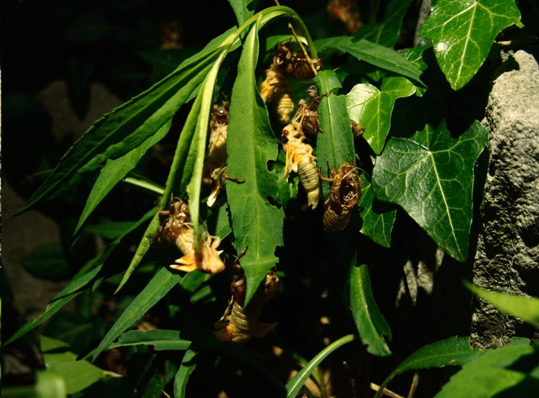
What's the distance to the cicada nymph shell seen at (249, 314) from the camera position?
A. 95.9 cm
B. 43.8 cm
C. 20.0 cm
C
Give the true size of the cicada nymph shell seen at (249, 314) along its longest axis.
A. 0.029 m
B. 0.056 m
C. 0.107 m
A
